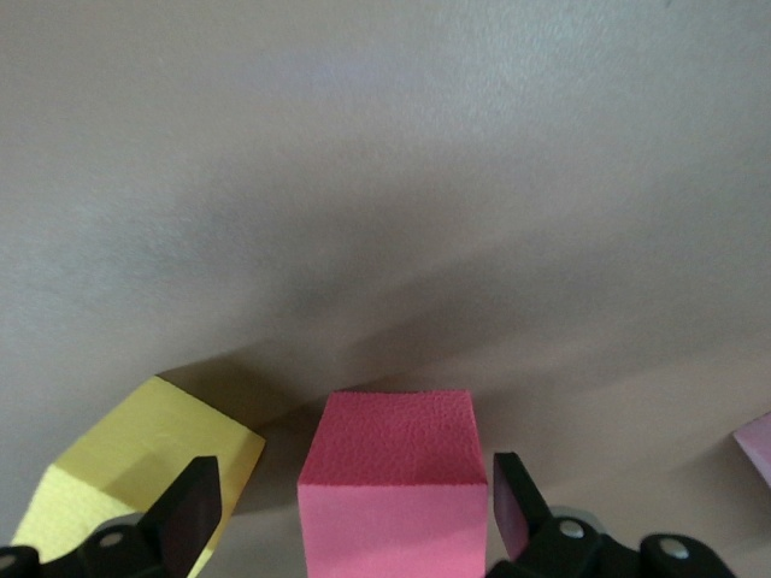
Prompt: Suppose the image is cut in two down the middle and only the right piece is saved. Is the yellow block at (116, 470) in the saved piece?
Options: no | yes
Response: no

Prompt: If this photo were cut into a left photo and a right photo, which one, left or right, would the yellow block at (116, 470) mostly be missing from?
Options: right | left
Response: right

